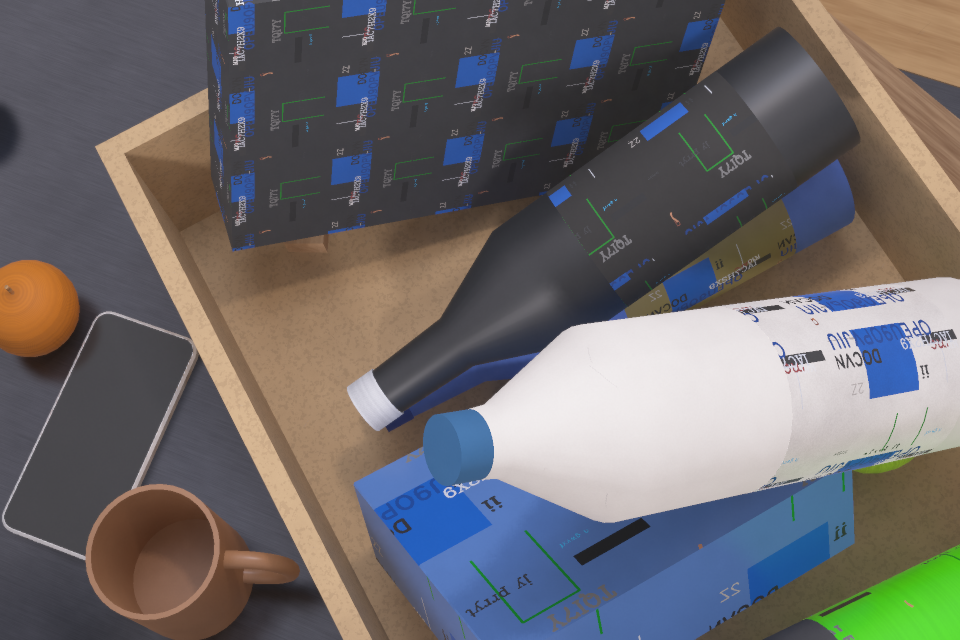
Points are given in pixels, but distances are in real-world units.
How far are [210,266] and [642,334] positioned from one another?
15.90 inches

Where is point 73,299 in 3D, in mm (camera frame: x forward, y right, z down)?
(973, -251, -13)

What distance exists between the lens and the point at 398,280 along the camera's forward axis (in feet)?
3.24

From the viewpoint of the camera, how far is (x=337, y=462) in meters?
0.95

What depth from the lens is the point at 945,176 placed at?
851 millimetres

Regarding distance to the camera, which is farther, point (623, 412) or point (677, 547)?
point (677, 547)

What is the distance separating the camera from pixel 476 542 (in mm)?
795

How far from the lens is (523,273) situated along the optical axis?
0.82m

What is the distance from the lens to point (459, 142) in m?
0.89

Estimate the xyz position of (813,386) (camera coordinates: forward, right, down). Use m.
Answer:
(0.707, 0.150, 0.030)

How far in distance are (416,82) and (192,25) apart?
291mm

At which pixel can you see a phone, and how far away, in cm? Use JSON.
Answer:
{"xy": [100, 430], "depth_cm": 96.9}

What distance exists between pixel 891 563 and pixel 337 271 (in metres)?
0.38

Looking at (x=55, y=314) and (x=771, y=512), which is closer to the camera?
(x=771, y=512)

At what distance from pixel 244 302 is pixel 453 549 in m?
0.27

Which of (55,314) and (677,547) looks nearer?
(677,547)

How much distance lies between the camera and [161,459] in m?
0.97

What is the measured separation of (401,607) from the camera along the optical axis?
36.17 inches

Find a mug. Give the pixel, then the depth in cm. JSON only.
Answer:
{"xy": [173, 560], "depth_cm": 94.1}
